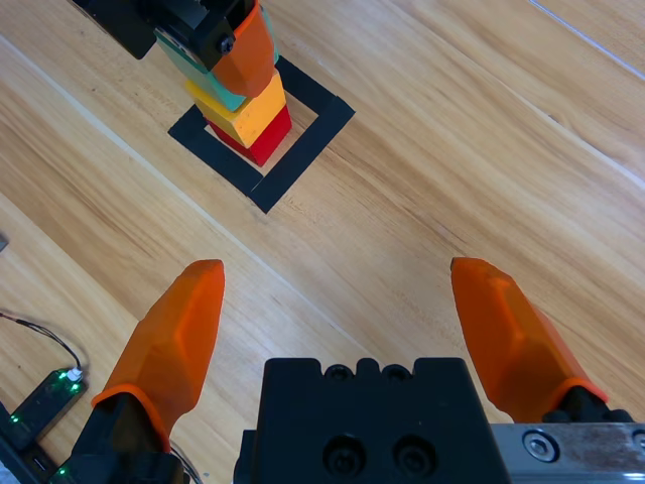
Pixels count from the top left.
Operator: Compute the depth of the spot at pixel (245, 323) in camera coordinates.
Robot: 281 millimetres
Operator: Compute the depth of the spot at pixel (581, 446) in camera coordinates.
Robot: 71 millimetres
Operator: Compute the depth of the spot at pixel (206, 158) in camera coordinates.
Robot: 298 millimetres
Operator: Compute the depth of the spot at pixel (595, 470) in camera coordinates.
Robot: 68 millimetres
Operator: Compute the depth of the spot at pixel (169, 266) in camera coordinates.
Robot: 289 millimetres
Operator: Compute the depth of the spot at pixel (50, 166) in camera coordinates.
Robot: 303 millimetres
